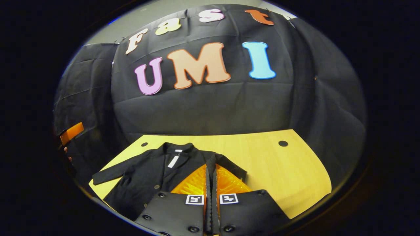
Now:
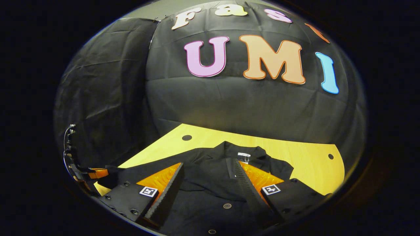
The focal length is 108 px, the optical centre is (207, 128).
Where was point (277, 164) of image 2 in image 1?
[203, 155]
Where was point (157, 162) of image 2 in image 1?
[123, 162]
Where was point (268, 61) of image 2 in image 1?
[191, 70]
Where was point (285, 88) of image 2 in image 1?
[213, 88]
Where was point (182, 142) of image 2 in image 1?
[140, 148]
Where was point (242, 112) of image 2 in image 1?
[182, 117]
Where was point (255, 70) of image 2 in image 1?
[182, 81]
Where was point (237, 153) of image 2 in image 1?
[175, 150]
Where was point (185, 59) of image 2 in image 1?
[136, 81]
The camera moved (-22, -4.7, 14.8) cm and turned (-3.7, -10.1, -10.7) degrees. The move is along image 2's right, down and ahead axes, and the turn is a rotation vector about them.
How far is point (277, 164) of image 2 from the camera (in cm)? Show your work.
Same point in image 1: (203, 155)
Lens distortion: too large to triangulate
Depth by eye ≈ 33.0 cm
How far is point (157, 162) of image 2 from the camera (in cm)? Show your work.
Same point in image 1: (123, 162)
Lens distortion: too large to triangulate
Depth by eye ≈ 36.8 cm
